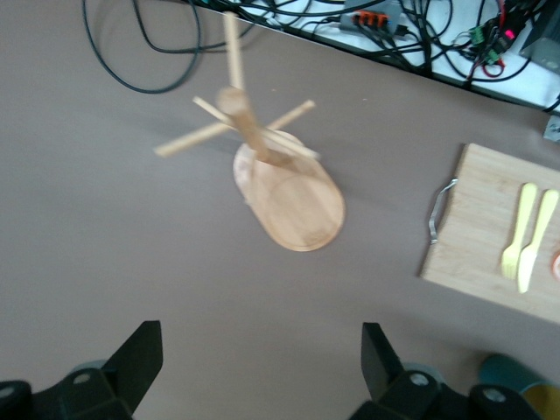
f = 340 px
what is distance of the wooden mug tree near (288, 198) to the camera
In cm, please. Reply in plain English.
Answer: 56.9 cm.
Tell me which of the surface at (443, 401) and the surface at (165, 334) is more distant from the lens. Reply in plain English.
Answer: Looks like the surface at (165, 334).
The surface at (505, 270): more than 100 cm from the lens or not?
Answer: no
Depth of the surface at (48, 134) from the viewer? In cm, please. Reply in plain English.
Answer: Close to 58.6 cm.
